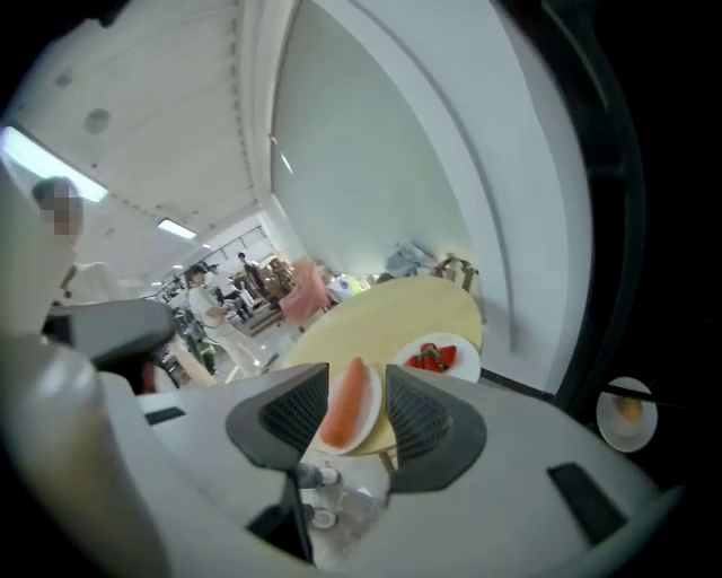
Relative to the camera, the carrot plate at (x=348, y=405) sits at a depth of 24 centimetres.
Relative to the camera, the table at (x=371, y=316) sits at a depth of 51 centimetres.
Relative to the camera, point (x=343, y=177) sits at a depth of 111 centimetres.
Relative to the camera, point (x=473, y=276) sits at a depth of 59 centimetres.
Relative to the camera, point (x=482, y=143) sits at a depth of 30 centimetres.
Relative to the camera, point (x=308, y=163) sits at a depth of 135 centimetres.
